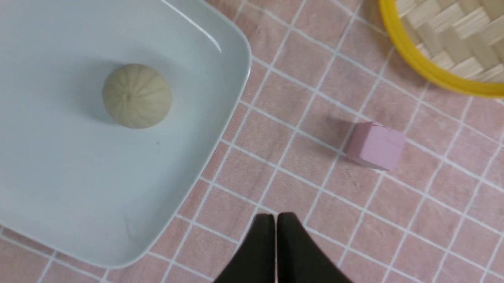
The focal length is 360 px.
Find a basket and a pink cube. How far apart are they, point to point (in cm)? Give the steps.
Basket: pixel (445, 32), depth ~ 33.6 cm
Pink cube: pixel (375, 146), depth ~ 30.7 cm
Offset across the image ~ 13.1 cm
Depth offset = 33.6 - 30.7 = 2.9 cm
Straight-line distance = sqrt(offset across the image**2 + depth offset**2) = sqrt(13.1**2 + 2.9**2) = 13.4 cm
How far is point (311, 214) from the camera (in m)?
0.337
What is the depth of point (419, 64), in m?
0.333
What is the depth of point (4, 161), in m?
0.299
